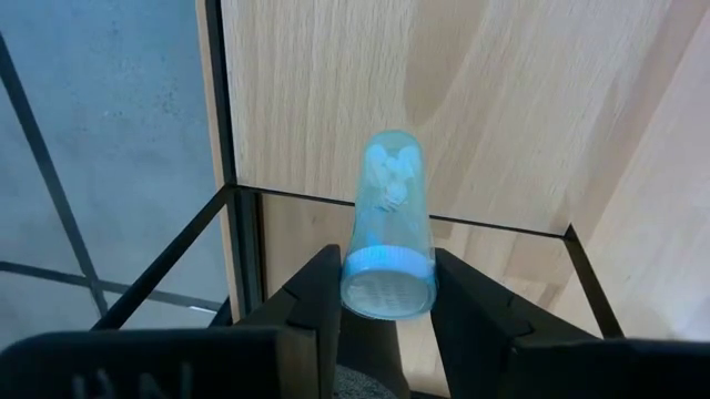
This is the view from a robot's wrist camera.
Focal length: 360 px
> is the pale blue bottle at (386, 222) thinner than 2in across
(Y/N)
Y
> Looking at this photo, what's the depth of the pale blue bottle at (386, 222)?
9.1cm
